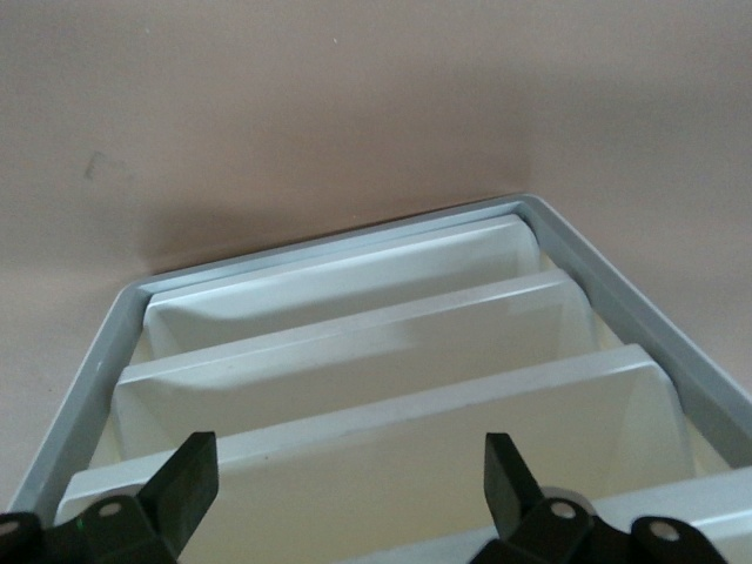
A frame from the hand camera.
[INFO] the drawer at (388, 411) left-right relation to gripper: Right
